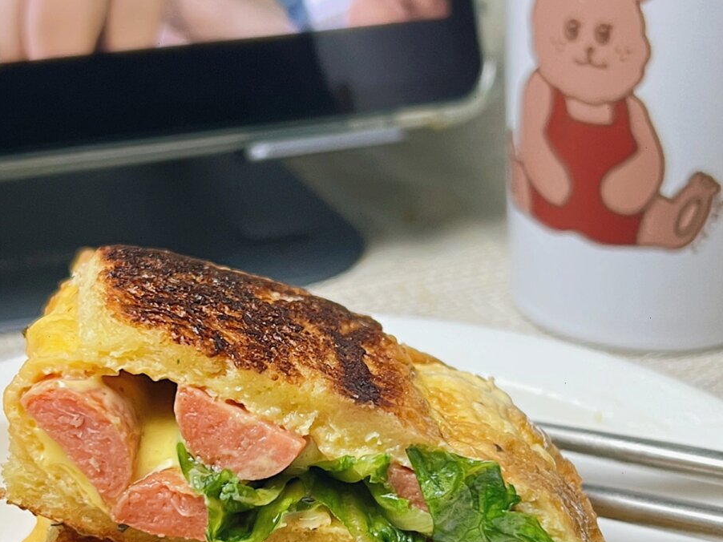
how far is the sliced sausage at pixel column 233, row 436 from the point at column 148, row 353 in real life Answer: about 2.1 centimetres
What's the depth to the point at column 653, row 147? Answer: about 43.9 centimetres
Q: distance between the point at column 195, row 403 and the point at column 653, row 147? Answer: about 16.7 centimetres
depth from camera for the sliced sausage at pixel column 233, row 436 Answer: about 32.8 centimetres
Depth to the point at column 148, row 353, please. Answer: about 32.6 centimetres
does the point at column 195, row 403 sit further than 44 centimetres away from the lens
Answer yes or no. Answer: no
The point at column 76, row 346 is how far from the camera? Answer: about 33.0 centimetres
